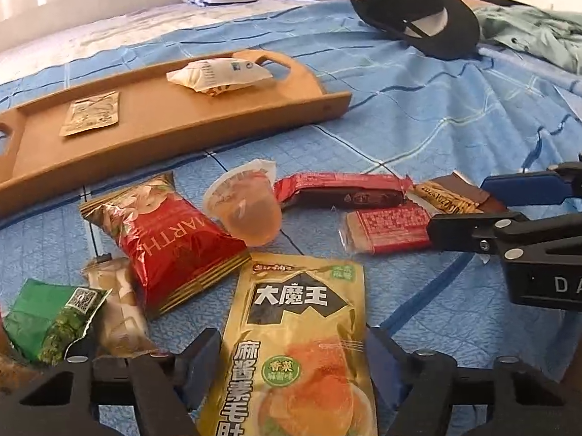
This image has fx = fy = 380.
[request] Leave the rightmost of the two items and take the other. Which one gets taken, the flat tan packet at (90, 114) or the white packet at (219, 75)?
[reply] the flat tan packet
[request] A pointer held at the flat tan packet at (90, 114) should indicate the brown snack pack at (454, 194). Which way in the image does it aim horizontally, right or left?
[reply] right
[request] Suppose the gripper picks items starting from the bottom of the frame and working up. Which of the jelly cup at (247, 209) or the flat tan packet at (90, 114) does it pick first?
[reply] the jelly cup
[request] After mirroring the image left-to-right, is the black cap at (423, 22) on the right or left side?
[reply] left
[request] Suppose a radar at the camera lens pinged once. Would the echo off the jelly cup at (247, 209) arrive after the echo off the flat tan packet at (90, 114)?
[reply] no
